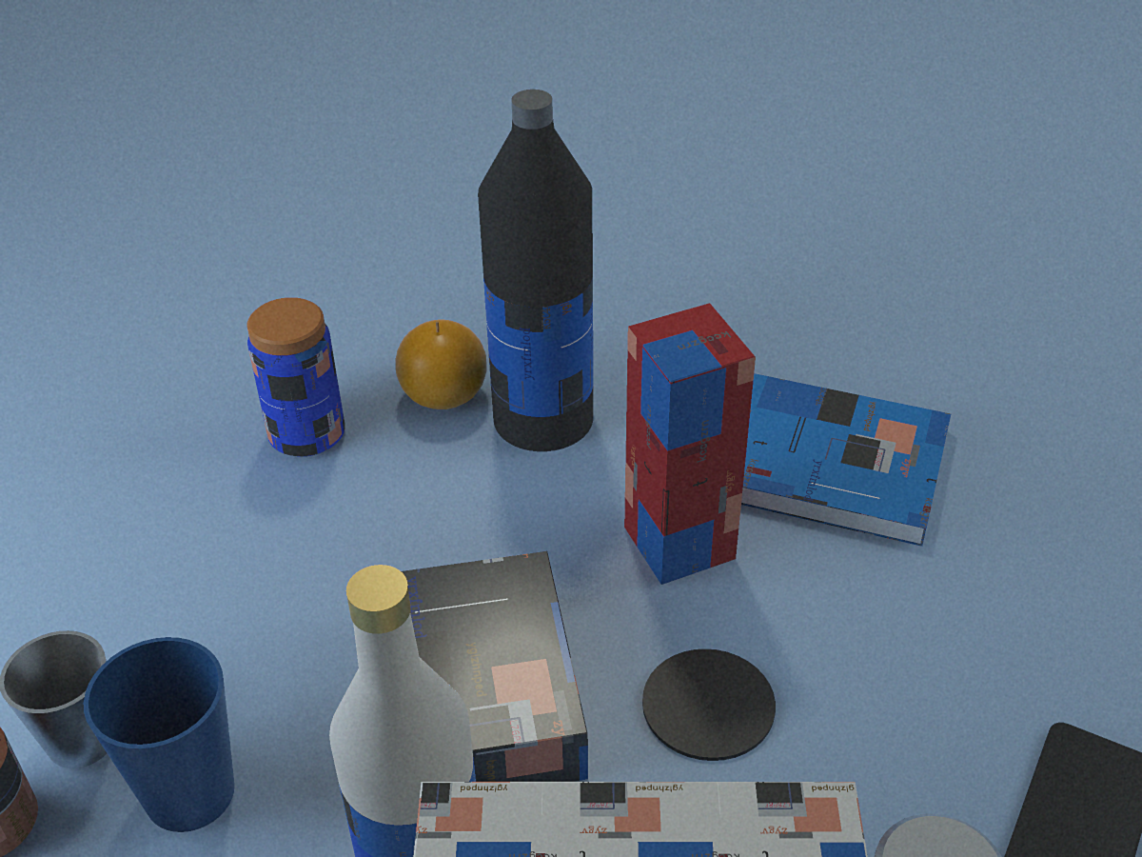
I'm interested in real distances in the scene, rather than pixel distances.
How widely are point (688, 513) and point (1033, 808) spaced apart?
31.0 centimetres

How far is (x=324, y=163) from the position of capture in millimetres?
1538

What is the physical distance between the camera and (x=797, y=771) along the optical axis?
951 millimetres

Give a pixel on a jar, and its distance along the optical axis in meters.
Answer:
[295, 376], 1.123 meters

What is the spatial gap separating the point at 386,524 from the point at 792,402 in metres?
0.36

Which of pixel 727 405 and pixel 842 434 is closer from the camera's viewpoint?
pixel 727 405

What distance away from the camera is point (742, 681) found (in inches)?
39.49

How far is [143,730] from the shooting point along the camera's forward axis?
0.93 m

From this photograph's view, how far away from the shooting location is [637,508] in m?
1.08

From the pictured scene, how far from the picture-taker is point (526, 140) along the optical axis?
1018mm

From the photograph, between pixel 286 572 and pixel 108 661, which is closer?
pixel 108 661

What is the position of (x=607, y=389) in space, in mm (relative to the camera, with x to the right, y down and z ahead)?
(33, -35, 1249)

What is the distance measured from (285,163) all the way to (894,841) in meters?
1.04

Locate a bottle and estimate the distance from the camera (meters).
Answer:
(538,282), 1.069 meters

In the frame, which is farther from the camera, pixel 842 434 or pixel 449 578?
pixel 842 434

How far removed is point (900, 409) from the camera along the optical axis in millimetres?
1192

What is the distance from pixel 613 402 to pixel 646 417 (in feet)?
0.78

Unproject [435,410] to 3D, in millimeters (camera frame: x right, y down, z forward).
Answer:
(-120, -16, 1231)

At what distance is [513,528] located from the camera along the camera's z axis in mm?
1123
